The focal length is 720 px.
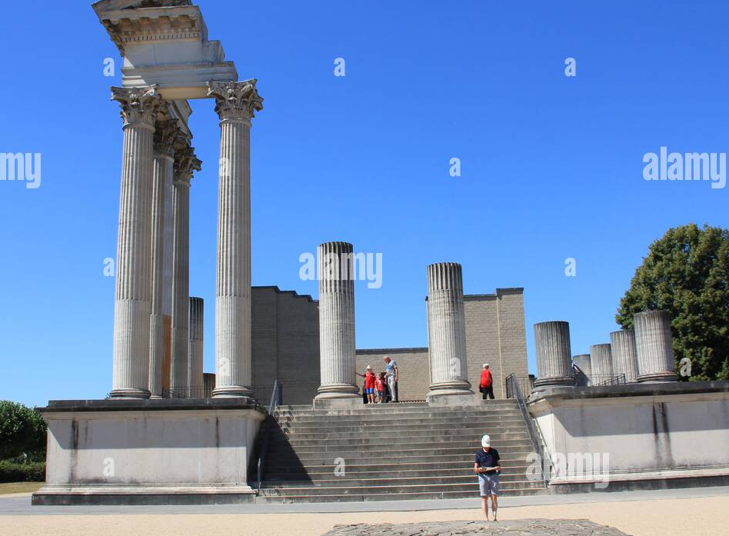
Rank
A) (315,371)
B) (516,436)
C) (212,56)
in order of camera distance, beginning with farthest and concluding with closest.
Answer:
1. (315,371)
2. (212,56)
3. (516,436)

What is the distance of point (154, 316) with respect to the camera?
29.3m

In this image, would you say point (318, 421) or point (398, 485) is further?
point (318, 421)

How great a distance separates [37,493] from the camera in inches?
856

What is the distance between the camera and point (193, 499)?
21417mm

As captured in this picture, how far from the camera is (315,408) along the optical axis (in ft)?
86.2

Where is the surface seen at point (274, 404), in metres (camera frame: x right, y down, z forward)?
(-3.37, 5.14, 26.66)

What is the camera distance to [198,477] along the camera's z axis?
71.8ft

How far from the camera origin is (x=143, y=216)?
87.7ft

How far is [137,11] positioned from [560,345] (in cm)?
2120

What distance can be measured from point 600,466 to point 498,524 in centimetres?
1607

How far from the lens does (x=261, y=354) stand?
47.6m

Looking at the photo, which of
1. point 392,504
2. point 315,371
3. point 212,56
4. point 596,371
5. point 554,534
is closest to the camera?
point 554,534

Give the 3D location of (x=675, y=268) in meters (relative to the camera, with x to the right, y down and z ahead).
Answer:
(19.37, 0.09, 45.54)

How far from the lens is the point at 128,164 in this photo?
27275mm

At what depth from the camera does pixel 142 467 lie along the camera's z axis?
72.3 feet

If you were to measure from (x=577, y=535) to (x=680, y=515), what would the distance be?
33.4 ft

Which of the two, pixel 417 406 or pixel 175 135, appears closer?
pixel 417 406

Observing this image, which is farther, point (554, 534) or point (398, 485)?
point (398, 485)

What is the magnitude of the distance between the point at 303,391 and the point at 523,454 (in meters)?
25.8

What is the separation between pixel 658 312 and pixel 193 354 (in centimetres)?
2052

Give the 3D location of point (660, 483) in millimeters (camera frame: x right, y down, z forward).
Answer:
(8931, 6502, 21684)

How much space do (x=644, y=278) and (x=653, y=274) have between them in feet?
2.43
